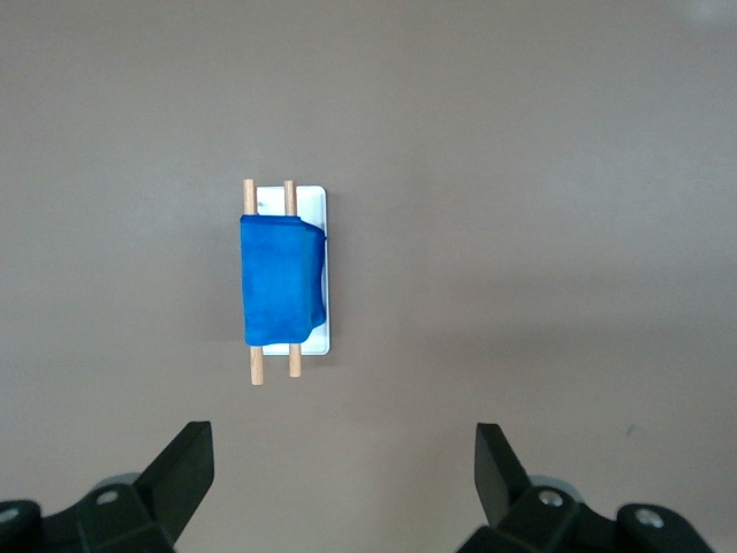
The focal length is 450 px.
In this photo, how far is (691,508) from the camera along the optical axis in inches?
26.28

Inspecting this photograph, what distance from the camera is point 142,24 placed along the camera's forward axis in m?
0.62

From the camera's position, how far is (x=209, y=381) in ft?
2.18

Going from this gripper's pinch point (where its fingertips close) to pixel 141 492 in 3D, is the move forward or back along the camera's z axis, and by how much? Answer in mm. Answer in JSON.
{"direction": "back", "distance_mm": 51}

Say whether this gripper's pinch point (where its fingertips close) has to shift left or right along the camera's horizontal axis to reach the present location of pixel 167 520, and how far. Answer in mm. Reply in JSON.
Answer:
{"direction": "left", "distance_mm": 47}

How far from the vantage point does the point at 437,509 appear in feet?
2.22

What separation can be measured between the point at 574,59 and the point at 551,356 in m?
0.42

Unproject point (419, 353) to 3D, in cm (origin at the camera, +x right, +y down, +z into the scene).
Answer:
(7.0, 10.5, 65.3)

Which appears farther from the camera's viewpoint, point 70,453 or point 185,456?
point 70,453

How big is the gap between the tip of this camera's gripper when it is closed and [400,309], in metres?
0.49

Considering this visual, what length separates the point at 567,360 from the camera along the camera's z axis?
2.132 feet

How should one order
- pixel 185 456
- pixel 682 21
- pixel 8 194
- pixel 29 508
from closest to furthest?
1. pixel 29 508
2. pixel 185 456
3. pixel 682 21
4. pixel 8 194

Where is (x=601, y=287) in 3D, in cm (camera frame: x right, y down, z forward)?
(33.1, 0.9, 63.9)

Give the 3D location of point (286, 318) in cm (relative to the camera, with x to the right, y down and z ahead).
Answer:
(-10.5, 4.5, 54.6)

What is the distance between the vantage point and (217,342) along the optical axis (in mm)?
658

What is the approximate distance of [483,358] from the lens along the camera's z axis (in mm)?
652

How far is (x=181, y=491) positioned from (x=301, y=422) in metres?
0.56

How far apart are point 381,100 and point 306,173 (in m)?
0.14

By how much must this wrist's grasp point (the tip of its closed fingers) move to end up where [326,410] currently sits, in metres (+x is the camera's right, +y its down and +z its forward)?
(-0.058, 0.130, 0.500)

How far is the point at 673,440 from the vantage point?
0.66 m

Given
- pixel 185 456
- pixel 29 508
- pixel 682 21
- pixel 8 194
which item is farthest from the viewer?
pixel 8 194

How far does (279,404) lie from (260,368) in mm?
118

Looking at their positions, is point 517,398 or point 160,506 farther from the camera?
point 517,398

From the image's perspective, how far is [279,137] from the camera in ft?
2.06

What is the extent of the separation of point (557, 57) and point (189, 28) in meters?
0.51

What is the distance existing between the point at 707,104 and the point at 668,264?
0.23m
